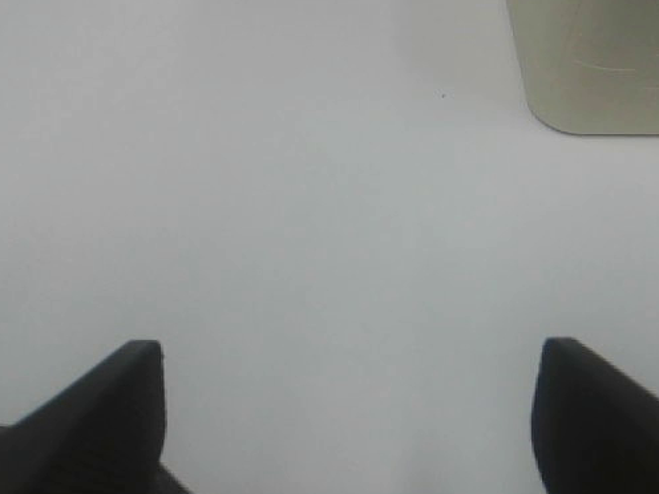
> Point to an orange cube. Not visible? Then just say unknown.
unknown
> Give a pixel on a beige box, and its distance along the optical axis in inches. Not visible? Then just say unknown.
[639, 24], 13 in
